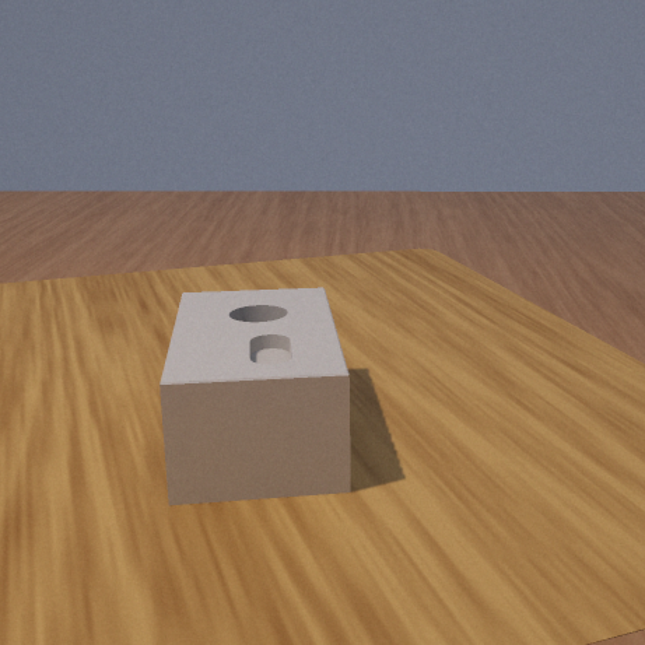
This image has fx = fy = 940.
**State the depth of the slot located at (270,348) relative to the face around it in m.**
~0.004 m

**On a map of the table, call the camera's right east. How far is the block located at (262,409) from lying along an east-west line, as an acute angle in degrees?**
~86°

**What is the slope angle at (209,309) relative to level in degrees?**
~0°

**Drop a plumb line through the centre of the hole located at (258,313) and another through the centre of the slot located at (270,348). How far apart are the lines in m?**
~0.034 m

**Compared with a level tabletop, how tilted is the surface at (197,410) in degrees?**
~90°

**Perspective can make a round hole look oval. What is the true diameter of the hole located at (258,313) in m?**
~0.018 m

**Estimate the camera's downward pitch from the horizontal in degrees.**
~18°

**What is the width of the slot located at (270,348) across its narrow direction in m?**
~0.011 m

